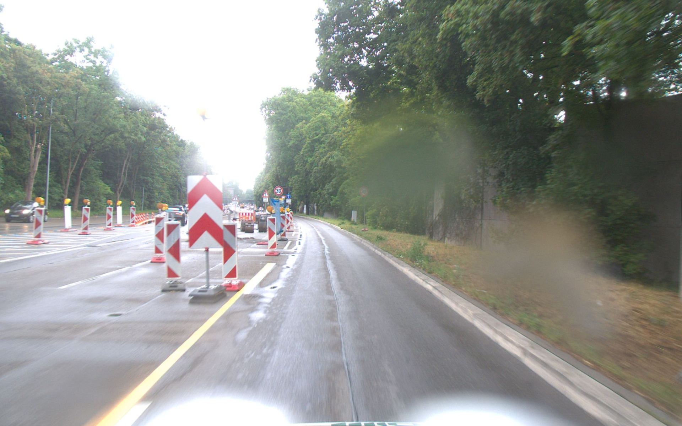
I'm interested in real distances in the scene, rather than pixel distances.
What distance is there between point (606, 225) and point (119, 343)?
421 inches

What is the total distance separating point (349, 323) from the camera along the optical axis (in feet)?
25.9

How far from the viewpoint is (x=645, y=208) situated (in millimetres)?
12378

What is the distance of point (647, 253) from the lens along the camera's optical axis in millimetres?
14108

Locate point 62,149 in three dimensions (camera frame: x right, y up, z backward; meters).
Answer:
(-28.40, 5.74, -57.31)

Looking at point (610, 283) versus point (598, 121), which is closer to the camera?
point (610, 283)

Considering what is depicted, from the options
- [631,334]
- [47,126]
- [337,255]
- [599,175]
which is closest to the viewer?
[631,334]

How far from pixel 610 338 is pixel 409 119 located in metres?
24.0

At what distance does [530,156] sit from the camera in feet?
56.1

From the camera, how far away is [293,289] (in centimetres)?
1111

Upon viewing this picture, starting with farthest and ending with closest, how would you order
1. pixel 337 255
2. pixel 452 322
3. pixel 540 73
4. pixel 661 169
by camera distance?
pixel 337 255
pixel 540 73
pixel 661 169
pixel 452 322

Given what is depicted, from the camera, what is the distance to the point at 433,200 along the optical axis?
1409 inches

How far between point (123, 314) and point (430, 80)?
12654 millimetres

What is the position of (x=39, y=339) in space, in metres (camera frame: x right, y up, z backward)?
(-3.56, -1.44, -6.65)

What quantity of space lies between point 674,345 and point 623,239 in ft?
24.8

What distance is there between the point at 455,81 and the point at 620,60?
42.1 ft

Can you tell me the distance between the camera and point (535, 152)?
17037 mm

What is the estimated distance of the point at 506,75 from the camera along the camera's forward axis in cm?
1528

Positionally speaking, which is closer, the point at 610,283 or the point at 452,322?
the point at 452,322

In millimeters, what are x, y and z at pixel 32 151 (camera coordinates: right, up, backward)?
(-26401, 4672, -48200)

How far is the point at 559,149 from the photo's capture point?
1394cm

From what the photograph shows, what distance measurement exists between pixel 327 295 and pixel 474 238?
15.6 metres

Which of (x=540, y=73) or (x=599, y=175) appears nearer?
(x=599, y=175)
